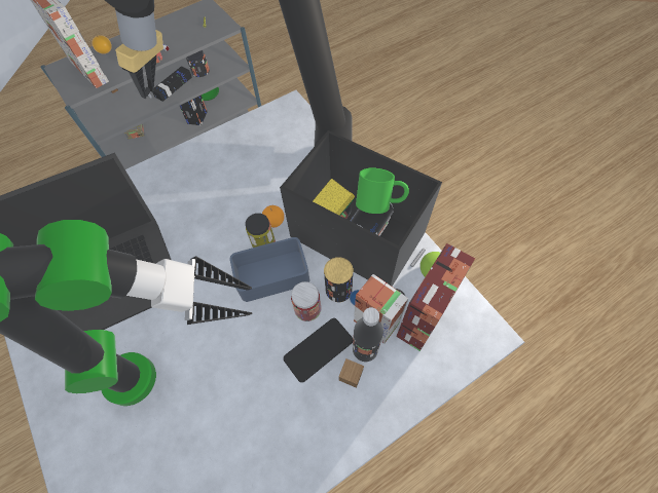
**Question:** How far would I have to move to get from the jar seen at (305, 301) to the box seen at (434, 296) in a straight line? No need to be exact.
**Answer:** They're about 29 centimeters apart.

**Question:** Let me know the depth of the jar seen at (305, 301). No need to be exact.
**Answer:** About 93 centimeters from the camera.

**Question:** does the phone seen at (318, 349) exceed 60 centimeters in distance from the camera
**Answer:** yes

